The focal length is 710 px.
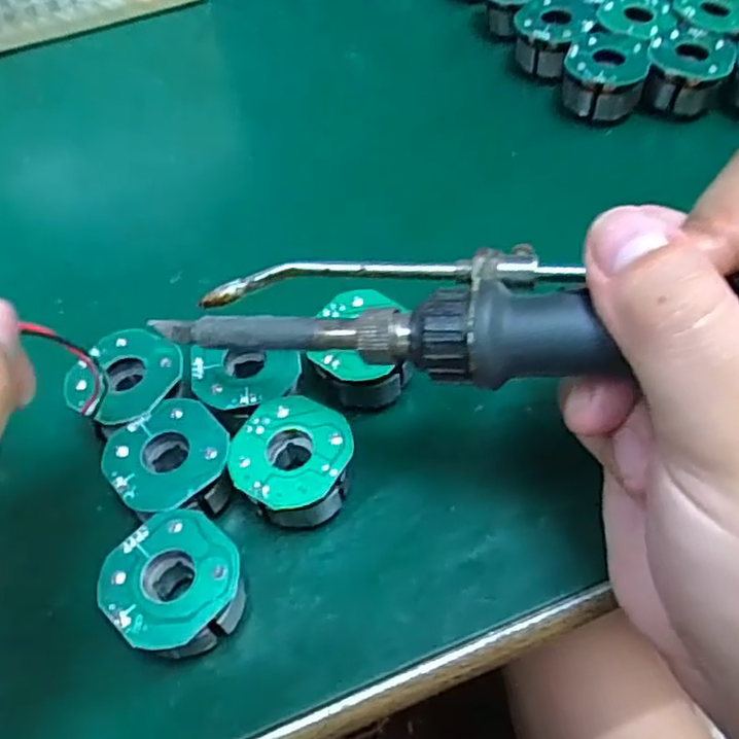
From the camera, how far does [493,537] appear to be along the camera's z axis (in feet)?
0.616

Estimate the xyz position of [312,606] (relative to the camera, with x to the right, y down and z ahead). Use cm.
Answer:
(-1.5, 6.1, 18.2)

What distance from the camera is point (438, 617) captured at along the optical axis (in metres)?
0.175

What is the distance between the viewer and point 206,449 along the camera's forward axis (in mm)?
184

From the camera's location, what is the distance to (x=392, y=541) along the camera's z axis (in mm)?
188

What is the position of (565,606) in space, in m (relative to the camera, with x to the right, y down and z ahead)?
(0.049, 0.059, 0.177)

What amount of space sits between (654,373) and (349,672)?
10.3cm

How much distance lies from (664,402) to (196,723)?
0.128 metres

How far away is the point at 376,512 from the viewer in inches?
7.63

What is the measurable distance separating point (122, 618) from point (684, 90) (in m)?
0.264

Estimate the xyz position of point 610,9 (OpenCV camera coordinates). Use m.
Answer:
(0.097, -0.145, 0.285)

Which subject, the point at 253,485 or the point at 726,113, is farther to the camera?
the point at 726,113

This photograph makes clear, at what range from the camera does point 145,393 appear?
19.7cm

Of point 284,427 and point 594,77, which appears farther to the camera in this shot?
point 594,77

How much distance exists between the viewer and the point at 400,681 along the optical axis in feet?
0.557

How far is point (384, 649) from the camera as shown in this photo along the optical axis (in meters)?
0.172

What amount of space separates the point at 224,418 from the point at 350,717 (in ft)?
0.264

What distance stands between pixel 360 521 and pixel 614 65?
19.6 centimetres

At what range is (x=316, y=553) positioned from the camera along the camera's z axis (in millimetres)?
190
